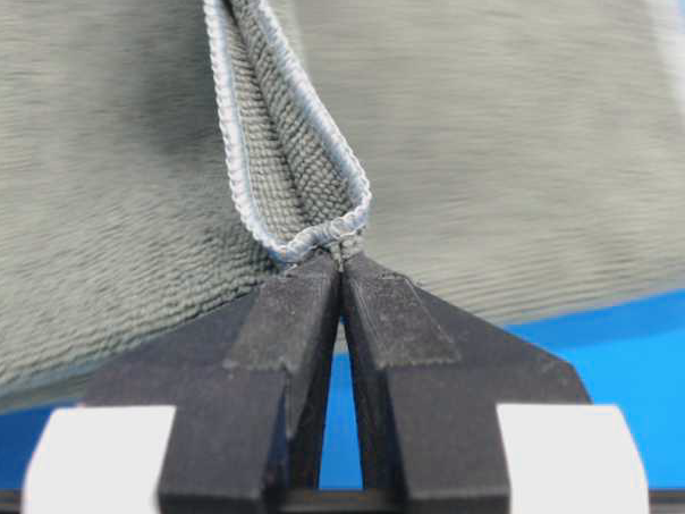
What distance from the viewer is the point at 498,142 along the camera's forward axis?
218mm

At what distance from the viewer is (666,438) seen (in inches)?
7.73

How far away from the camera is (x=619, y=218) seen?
0.207 metres

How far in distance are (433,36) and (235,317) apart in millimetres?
161

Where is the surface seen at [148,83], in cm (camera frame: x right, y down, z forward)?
(-6.2, -5.6, 22.9)

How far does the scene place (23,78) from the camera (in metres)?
0.232

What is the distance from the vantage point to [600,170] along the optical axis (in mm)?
213

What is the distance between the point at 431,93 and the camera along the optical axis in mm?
225

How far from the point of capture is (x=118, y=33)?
0.235m

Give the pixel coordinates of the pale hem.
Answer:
(316, 235)

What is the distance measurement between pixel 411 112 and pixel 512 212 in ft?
0.145

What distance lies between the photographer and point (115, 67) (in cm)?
23.2

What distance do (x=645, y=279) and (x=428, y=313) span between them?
126mm

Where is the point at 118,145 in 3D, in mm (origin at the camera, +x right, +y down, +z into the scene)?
(-70, -35, 223)

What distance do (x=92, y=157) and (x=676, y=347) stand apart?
18.2 cm
